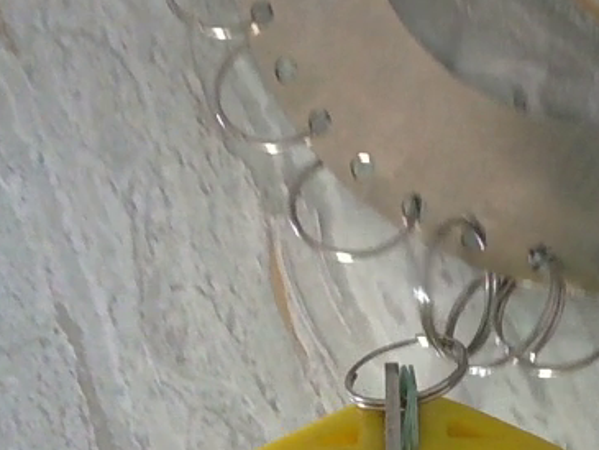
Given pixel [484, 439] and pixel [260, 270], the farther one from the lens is pixel [260, 270].
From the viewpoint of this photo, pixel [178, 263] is 141 mm away.
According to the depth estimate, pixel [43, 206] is 156 mm from the camera.
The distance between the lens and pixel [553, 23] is 100 mm.
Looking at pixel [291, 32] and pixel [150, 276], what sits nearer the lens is pixel [291, 32].
